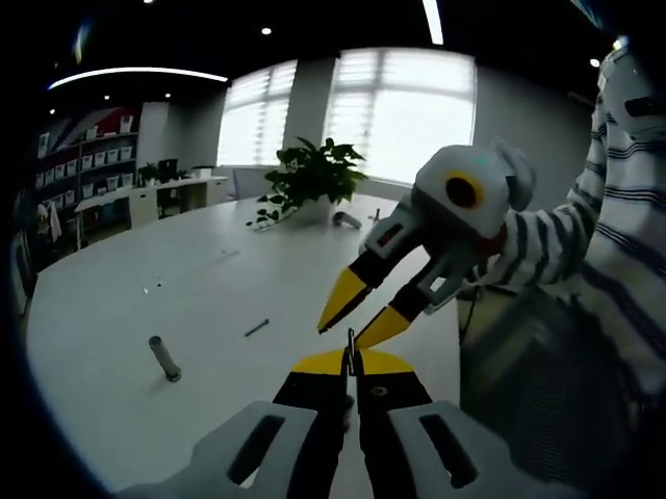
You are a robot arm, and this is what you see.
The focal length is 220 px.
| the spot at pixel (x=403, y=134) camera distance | 2.145 m. |
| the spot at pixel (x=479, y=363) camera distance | 0.279 m. |
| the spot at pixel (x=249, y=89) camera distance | 2.699 m. |
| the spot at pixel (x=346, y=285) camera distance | 0.153 m. |
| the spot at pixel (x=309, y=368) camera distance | 0.089 m. |
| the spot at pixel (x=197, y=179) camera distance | 2.536 m. |
